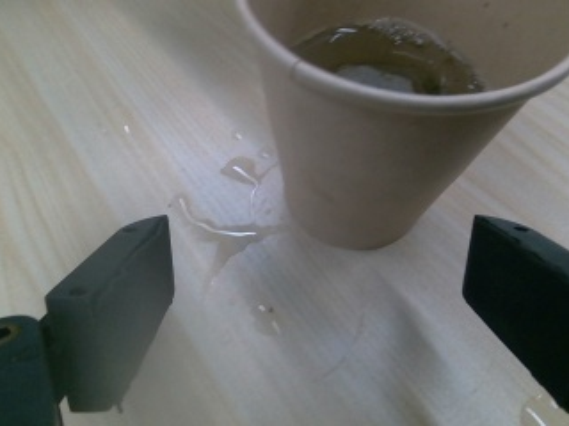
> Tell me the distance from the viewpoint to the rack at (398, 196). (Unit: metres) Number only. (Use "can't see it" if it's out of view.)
can't see it
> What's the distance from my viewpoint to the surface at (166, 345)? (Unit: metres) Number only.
0.124
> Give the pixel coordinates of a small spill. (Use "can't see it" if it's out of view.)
(230, 244)
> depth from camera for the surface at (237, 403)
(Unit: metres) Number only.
0.115
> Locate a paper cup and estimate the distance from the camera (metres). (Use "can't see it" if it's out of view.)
(404, 114), 0.067 m
